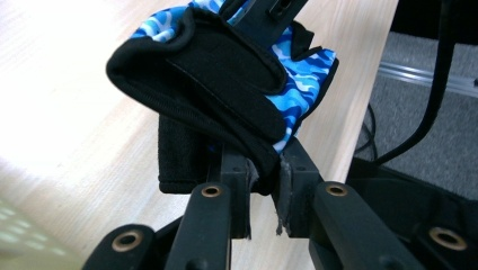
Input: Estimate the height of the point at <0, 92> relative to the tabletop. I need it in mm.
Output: Measured up from the tabletop, the point at <0, 92> is at 0 mm.
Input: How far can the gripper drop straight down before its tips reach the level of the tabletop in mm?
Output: The tool tip's height over the tabletop is 52 mm.
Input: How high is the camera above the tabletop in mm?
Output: The camera is 152 mm above the tabletop.
